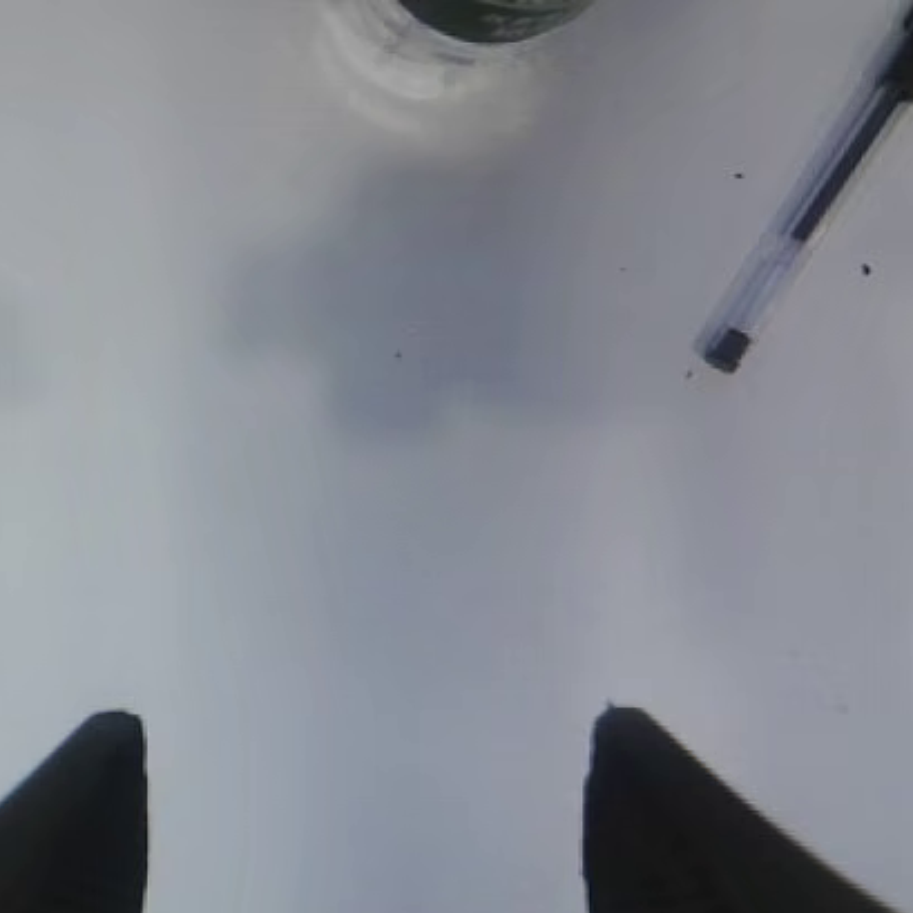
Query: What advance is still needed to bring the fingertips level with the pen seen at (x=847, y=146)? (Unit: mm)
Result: 198 mm.
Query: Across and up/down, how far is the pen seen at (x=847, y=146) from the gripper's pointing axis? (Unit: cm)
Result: Right 12.4 cm and up 5.5 cm.
